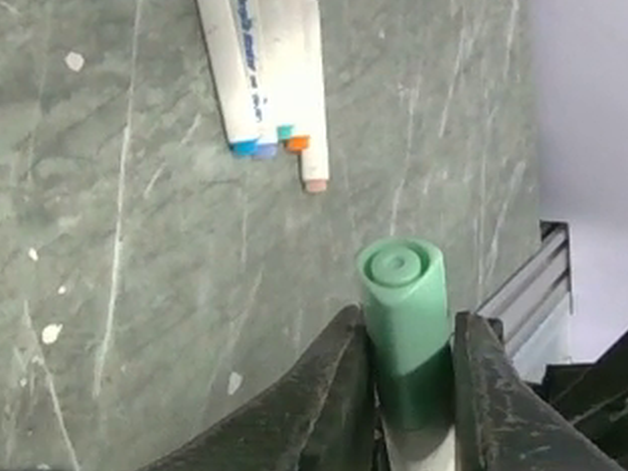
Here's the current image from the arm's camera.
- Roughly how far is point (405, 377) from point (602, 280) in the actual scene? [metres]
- It's about 0.727 m.
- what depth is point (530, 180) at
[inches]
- 28.7 in.
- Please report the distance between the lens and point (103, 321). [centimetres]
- It's roughly 33.7 cm from the lens.
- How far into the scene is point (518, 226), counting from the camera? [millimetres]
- I'd say 710 mm.
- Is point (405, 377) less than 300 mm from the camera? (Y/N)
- Y
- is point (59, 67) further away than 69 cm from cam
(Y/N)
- N
